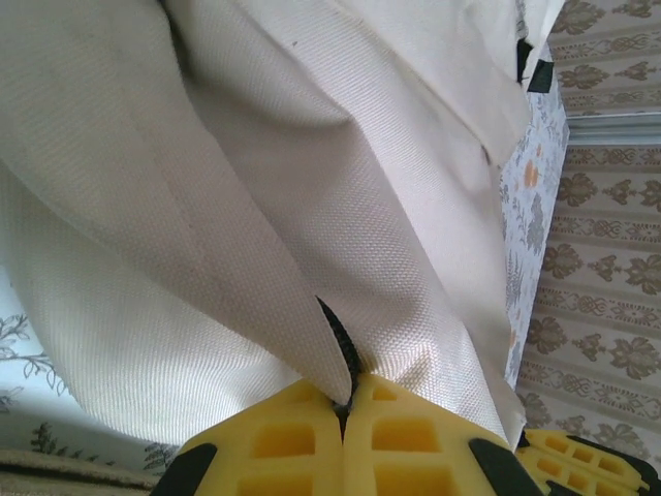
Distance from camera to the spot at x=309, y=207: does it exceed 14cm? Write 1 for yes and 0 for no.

0

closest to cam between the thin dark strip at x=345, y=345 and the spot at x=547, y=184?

The thin dark strip at x=345, y=345.

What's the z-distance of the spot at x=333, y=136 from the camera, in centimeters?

About 11.1cm.

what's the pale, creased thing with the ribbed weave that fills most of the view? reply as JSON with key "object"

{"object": "fabric"}

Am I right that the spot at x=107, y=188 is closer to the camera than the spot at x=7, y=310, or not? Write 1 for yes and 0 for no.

1

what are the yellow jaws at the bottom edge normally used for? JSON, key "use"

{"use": "gripping and holding objects"}

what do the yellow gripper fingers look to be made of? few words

plastic or rubber

